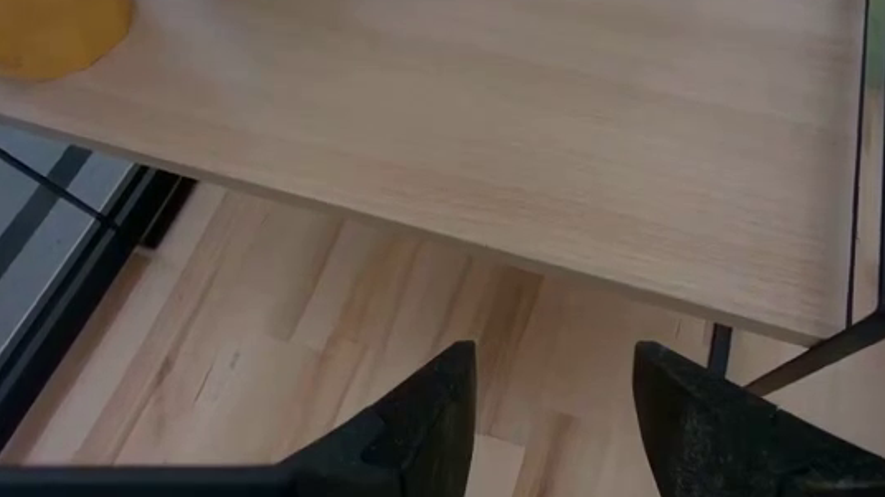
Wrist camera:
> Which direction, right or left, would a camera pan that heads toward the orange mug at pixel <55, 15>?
left
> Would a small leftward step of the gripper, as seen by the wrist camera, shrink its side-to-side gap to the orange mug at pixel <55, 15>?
yes
